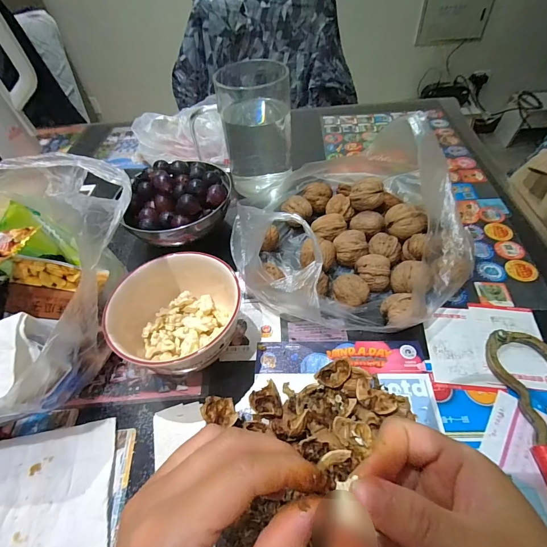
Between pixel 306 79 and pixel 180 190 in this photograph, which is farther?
pixel 306 79

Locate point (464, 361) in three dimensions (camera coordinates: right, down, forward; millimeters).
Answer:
(172, 80, 292)

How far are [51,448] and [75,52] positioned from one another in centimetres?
186.2

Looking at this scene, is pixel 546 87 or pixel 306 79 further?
pixel 546 87

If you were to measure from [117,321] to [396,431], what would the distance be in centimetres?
23.9

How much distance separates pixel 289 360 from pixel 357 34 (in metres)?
1.979

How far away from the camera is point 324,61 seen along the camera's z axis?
1004 millimetres

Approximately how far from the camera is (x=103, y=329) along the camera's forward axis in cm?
26.6

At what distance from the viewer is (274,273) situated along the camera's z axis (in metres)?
0.330

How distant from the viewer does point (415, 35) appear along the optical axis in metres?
1.650

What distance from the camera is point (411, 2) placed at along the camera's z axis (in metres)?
1.571

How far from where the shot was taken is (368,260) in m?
0.334

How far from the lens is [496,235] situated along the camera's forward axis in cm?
39.0

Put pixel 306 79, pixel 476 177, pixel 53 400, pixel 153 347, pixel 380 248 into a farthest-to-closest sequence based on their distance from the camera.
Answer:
pixel 306 79, pixel 476 177, pixel 380 248, pixel 153 347, pixel 53 400

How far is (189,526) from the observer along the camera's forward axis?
4.29 inches

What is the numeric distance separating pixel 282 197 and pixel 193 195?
0.108 m

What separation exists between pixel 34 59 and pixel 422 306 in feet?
3.568

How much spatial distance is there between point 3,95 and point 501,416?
77.6 cm

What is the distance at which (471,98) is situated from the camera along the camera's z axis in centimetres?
172.7

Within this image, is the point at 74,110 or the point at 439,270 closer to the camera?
the point at 439,270

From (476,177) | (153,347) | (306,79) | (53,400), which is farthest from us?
(306,79)

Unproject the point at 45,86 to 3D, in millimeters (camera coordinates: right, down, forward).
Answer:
(-598, -491, 850)

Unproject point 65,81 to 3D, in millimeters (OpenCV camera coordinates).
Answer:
(-580, -536, 902)
